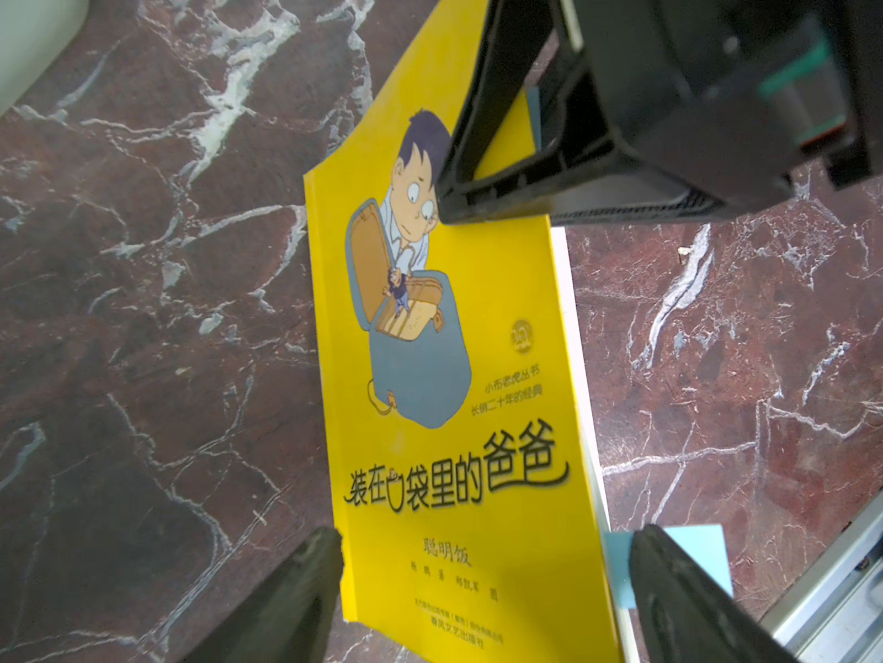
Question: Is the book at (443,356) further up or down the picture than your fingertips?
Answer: Up

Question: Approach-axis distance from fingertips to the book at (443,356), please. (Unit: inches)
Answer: About 1.9 in

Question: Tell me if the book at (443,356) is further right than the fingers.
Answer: Nope

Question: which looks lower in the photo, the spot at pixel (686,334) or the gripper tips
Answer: The gripper tips

